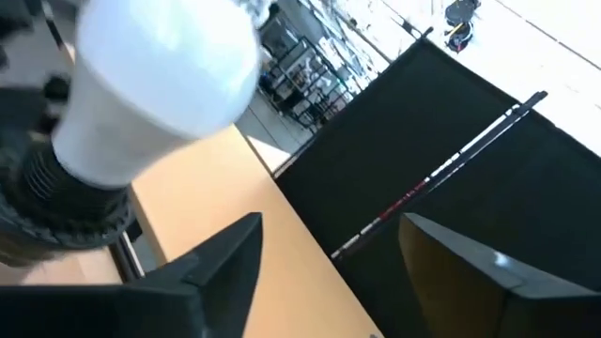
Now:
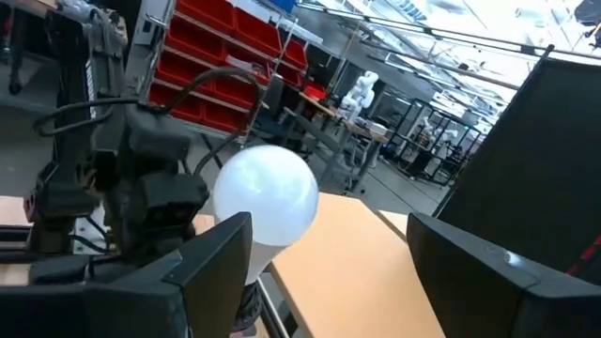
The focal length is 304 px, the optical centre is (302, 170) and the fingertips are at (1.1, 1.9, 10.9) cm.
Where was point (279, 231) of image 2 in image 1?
[189, 116]
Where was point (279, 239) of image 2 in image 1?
[187, 126]
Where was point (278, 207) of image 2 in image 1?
[196, 81]
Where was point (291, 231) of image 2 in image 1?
[208, 122]
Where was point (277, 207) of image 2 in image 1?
[195, 81]
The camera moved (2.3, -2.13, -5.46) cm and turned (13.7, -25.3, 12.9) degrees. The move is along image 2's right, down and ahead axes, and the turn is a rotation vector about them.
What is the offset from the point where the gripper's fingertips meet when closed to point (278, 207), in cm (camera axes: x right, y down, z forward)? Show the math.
Match in image 1: (196, 81)
Lens distortion: small
Corrected for the turn = (196, 81) rotated by (-13.7, 25.3, -12.9) degrees = (327, 168)
Shift in x = 327 − 278 = 49 px
Pixels from centre = 327 − 302 = 25 px
Depth = (focal length × move right − pixels from centre × move ahead) ÷ shift = (304 × 2.3 − 25 × (-5.46)) ÷ 49 = (699.2 − (-136.5)) ÷ 49 = 835.7 ÷ 49 = 17.1 cm
Right of the camera = (x − centre x) × depth ÷ focal length = (278 − 302) × 17.1 ÷ 304 = -1.4 cm
Down from the camera = (y − centre y) × depth ÷ focal length = (207 − 170) × 17.1 ÷ 304 = 2.1 cm
Offset = (right, down, depth) − fingertips = (-1.4, 2.1, 17.1) − (1.1, 1.9, 10.9) = (-2.5, 0.2, 6.2) cm
If I closed now, would that point be between the fingertips? no
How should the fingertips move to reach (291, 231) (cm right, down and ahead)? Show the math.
Match in image 1: (208, 122)
Lens distortion: small
Corrected for the turn = (208, 122) rotated by (-13.7, 25.3, -12.9) degrees = (345, 202)
Shift in x = 345 − 291 = 54 px
Pixels from centre = 345 − 302 = 43 px
Depth = (focal length × move right − pixels from centre × move ahead) ÷ shift = (304 × 2.3 − 43 × (-5.46)) ÷ 54 = (699.2 − (-234.78)) ÷ 54 = 933.98 ÷ 54 = 17.3 cm
Right of the camera = (x − centre x) × depth ÷ focal length = (291 − 302) × 17.3 ÷ 304 = -0.6 cm
Down from the camera = (y − centre y) × depth ÷ focal length = (231 − 170) × 17.3 ÷ 304 = 3.5 cm
Offset = (right, down, depth) − fingertips = (-0.6, 3.5, 17.3) − (1.1, 1.9, 10.9) = (-1.7, 1.6, 6.4) cm
If I closed now, would that point be between the fingertips? no
